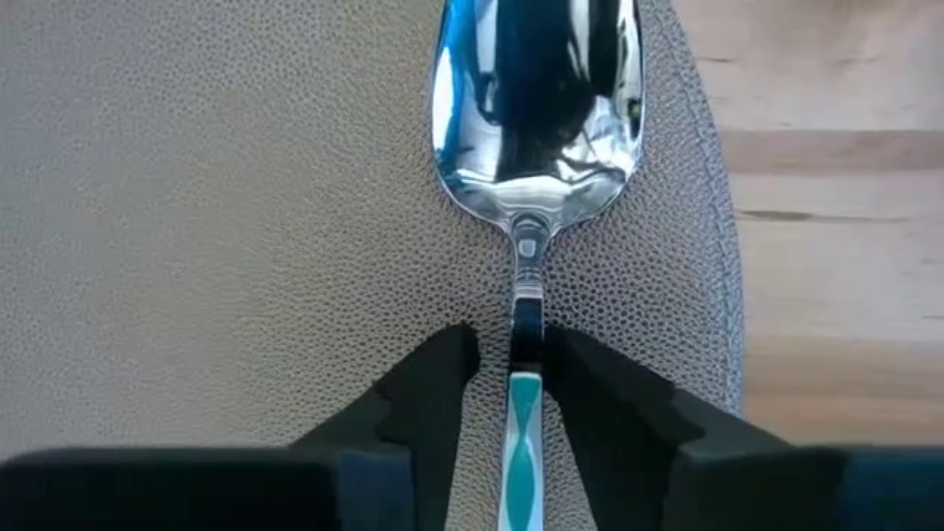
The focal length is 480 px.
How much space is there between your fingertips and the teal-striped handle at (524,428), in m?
0.019 meters
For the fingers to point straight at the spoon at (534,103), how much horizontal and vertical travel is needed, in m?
right by 0.002 meters, up by 0.053 meters
